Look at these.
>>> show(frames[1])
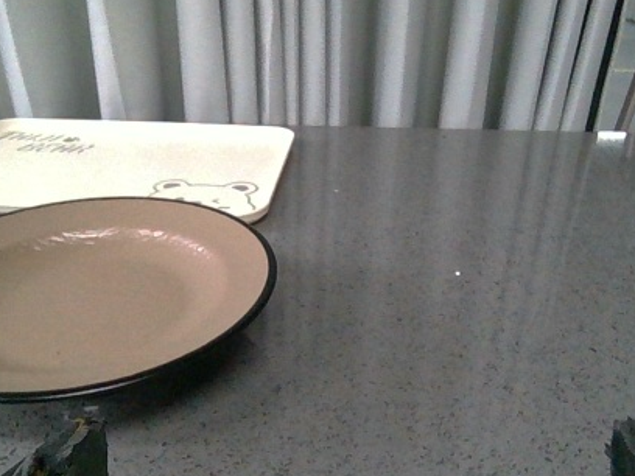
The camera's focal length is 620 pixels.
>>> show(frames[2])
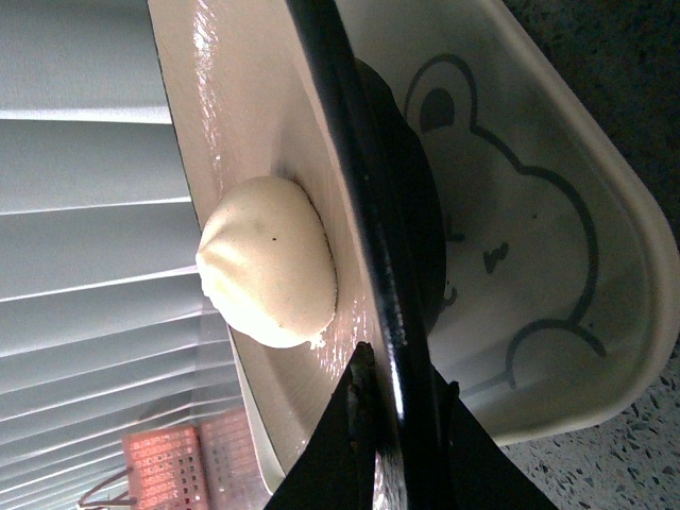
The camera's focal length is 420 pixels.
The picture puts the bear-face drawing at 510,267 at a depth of 4.3 inches.
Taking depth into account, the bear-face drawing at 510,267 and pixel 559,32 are 2.2 inches apart.
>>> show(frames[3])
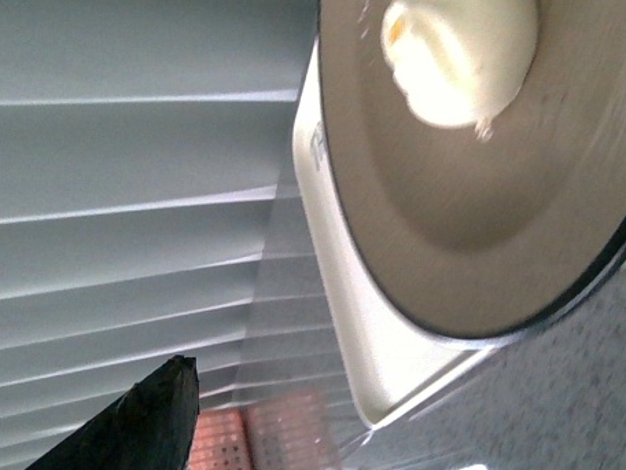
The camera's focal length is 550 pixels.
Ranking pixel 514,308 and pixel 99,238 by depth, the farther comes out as pixel 99,238.
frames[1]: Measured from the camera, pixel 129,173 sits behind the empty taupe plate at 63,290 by 9.9 inches.
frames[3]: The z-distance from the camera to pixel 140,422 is 3.2 inches.
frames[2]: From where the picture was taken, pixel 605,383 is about 3.5 inches away.
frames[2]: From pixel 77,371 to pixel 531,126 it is 33.8 inches.
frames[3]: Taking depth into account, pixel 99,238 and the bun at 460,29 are 23.6 inches apart.
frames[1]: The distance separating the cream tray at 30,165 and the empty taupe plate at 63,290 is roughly 12.7 inches.
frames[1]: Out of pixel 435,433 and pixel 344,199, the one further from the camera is pixel 344,199.
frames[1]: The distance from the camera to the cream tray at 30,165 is 25.9 inches.
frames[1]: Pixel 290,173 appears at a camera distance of 26.1 inches.
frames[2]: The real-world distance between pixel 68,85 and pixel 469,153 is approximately 13.3 inches.
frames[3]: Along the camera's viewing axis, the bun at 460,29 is 6.1 inches out.
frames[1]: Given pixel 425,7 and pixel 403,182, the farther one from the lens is pixel 425,7.
